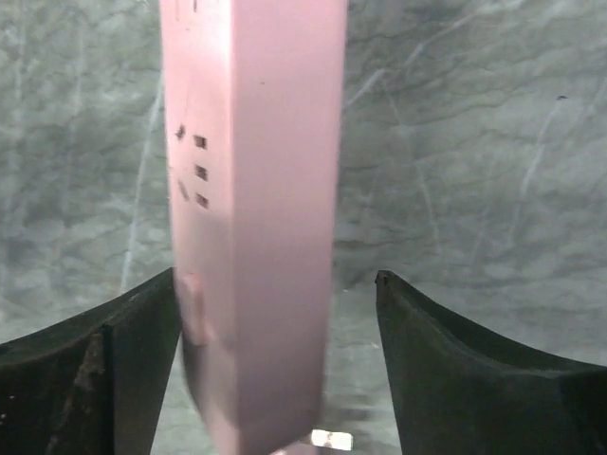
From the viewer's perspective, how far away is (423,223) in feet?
0.494

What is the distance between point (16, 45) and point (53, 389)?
18.3cm

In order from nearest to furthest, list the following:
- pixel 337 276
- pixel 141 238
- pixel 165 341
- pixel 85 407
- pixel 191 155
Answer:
pixel 85 407 → pixel 191 155 → pixel 165 341 → pixel 337 276 → pixel 141 238

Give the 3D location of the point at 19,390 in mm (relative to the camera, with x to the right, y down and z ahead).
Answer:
(-42, 24, 60)

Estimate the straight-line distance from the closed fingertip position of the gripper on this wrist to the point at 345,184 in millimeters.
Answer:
43

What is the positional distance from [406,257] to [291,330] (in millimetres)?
67

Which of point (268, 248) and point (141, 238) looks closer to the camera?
point (268, 248)

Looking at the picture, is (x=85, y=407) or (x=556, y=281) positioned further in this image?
(x=556, y=281)

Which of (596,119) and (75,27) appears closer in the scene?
(596,119)

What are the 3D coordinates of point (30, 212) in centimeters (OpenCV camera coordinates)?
(-13.9, -0.7, 20.5)

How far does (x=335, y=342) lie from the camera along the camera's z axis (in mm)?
173

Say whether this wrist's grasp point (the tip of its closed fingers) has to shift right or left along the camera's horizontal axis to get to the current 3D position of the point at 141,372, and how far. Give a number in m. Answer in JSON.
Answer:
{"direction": "left", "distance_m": 0.034}

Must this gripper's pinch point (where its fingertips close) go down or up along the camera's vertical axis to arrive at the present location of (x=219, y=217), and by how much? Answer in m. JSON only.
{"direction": "up", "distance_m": 0.020}

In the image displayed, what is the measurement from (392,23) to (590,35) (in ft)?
0.193

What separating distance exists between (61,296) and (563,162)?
234mm

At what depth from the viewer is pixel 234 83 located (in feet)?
0.270

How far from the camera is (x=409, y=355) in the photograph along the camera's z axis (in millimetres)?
106

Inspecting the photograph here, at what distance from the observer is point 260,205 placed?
92 millimetres

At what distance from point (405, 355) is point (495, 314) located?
0.200 ft

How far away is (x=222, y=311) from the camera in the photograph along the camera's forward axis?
3.94 inches

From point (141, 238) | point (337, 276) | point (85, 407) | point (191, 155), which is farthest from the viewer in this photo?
point (141, 238)

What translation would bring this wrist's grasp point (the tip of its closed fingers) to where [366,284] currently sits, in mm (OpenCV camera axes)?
(34, 5, 14)

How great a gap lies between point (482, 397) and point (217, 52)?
80mm

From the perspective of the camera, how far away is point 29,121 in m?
0.191

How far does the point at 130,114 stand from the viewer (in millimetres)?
175

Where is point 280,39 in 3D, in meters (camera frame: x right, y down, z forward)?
(-0.005, -0.039, 0.085)

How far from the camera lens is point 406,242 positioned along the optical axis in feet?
0.506
